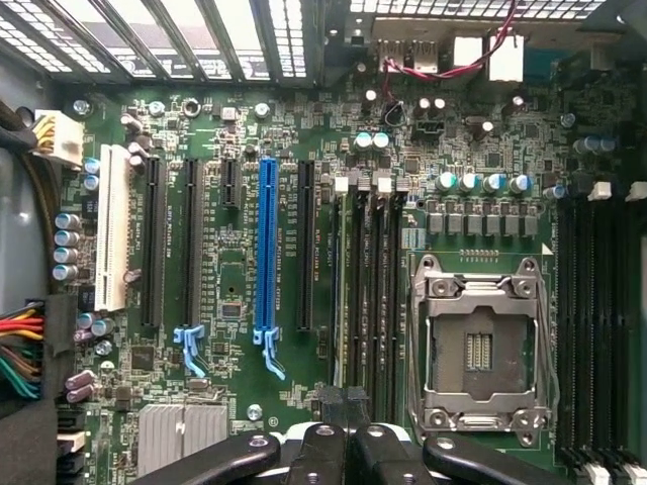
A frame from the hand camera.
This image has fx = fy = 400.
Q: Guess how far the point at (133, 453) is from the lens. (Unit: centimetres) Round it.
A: About 21 centimetres
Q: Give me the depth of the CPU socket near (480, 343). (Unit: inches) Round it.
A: About 9 inches
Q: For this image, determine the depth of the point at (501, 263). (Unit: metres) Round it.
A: About 0.22 metres
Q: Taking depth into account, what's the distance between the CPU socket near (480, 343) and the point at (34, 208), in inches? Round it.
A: About 10 inches
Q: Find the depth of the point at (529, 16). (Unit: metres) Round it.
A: About 0.19 metres
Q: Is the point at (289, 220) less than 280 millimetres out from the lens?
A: Yes
